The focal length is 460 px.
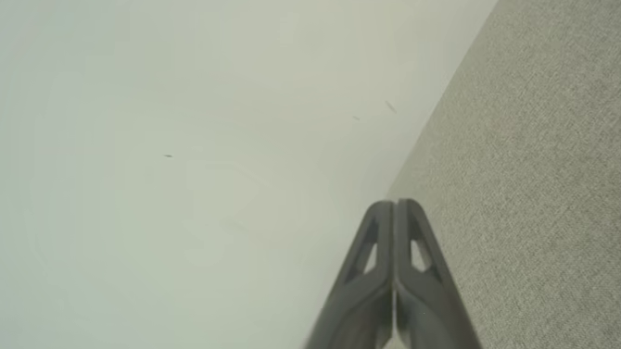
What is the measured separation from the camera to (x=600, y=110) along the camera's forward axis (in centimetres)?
21.1

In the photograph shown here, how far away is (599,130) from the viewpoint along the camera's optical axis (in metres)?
0.21

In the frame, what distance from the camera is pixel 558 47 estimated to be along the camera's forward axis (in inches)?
10.73

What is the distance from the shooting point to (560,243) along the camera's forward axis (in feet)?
0.67

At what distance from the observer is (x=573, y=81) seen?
243 millimetres

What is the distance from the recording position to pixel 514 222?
0.812ft

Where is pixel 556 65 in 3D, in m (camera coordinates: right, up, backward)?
(0.154, 0.071, -0.267)

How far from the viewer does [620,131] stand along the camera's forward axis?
19.1 cm

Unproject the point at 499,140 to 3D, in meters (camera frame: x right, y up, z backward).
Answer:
(0.131, 0.025, -0.303)

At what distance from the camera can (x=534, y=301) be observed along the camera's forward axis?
0.676ft

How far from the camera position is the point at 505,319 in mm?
221

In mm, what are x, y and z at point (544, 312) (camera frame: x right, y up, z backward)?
(110, -66, -196)
